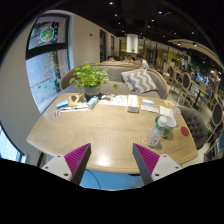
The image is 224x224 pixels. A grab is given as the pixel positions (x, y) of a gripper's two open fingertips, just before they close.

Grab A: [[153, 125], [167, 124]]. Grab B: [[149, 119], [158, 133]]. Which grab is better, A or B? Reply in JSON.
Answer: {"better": "A", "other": "misses"}

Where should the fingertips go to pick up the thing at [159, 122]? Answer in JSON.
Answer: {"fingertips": [[154, 122], [166, 129]]}

